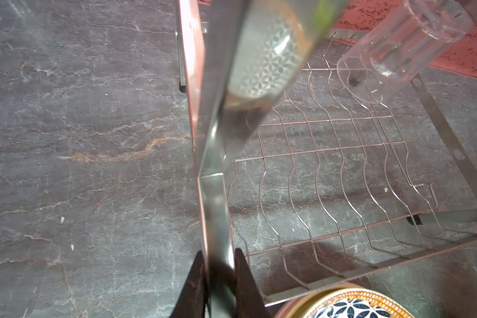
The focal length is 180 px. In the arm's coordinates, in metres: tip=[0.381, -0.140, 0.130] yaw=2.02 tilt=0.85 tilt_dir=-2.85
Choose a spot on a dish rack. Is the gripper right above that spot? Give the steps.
Dish rack: pixel (332, 205)
Where the gripper would land: (217, 261)
Error right in the picture ~ 0.183 m
Error up in the picture ~ 0.044 m
Picture right, in the arm's axes = (cos(yaw), sin(yaw)) = (cos(2.02), sin(2.02)) = (-0.434, 0.901)
Picture up, in the arm's axes = (-sin(yaw), cos(yaw)) = (-0.901, -0.434)
Move = error right * picture right + error up * picture up = 0.183 * (-0.434, 0.901) + 0.044 * (-0.901, -0.434) = (-0.119, 0.146) m
New position = tip + move = (0.381, -0.140) + (-0.119, 0.146) = (0.262, 0.006) m
Distance to move = sqrt((-0.119)**2 + 0.146**2) = 0.188 m
Lined up (within 0.02 m)? 0.188 >= 0.02, so no
